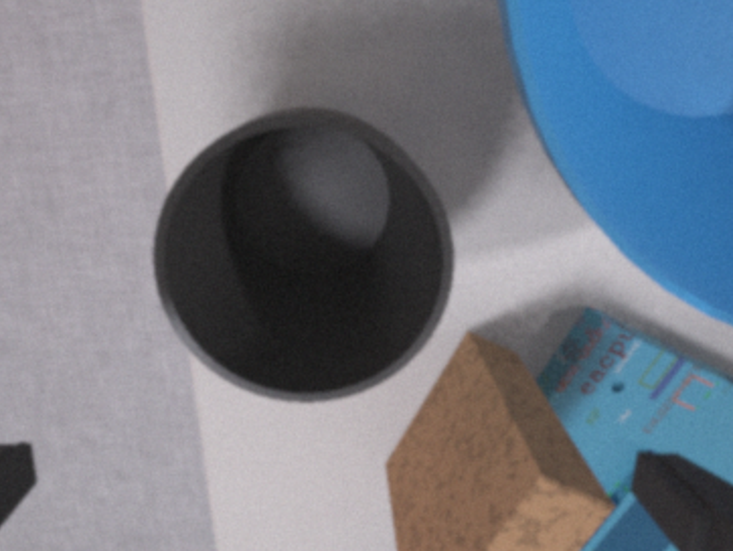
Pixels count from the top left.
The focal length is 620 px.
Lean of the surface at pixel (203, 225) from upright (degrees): 4°
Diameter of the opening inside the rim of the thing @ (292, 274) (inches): 2 in
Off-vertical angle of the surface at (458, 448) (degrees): 0°
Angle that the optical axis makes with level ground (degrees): 71°
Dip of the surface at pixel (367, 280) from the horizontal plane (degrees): 83°
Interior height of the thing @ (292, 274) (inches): 3 in
